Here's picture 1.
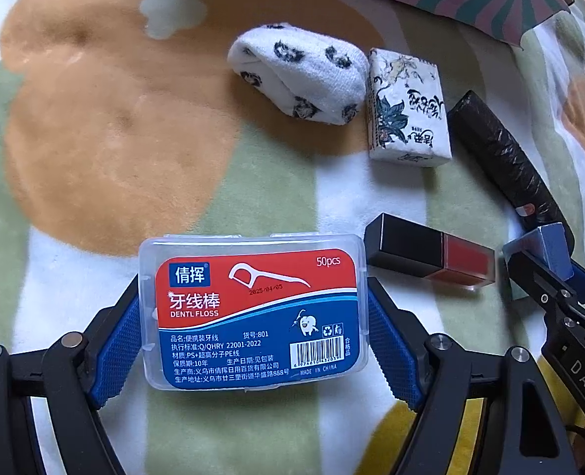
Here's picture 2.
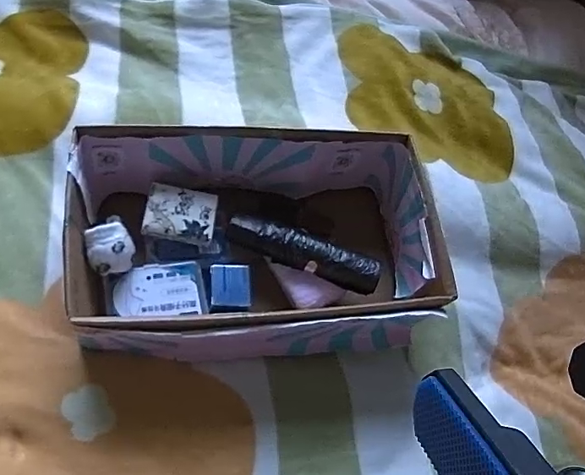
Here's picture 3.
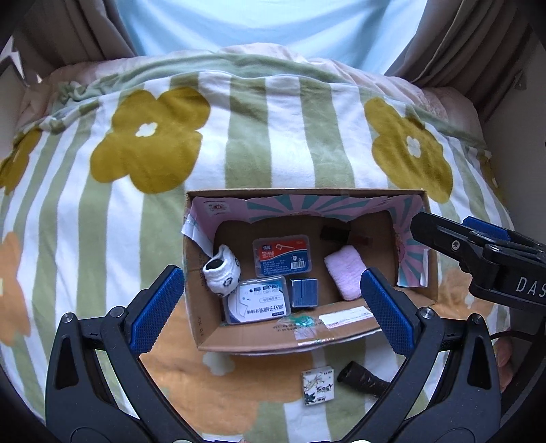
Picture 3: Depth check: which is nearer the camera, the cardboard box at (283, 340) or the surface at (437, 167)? The cardboard box at (283, 340).
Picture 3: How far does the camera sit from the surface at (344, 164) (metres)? 0.341 m.
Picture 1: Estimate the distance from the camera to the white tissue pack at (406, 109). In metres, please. 0.149 m.
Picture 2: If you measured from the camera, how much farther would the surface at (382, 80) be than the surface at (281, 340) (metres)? 0.244 m.
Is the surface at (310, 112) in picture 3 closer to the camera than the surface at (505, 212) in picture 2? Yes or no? Yes.
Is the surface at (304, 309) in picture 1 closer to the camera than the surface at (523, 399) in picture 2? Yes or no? Yes.
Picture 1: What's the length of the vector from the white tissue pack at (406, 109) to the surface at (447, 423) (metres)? 0.148 m.
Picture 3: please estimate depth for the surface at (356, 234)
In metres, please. 0.314 m.
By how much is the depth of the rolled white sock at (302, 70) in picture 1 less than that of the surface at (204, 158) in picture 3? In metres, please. 0.193 m.
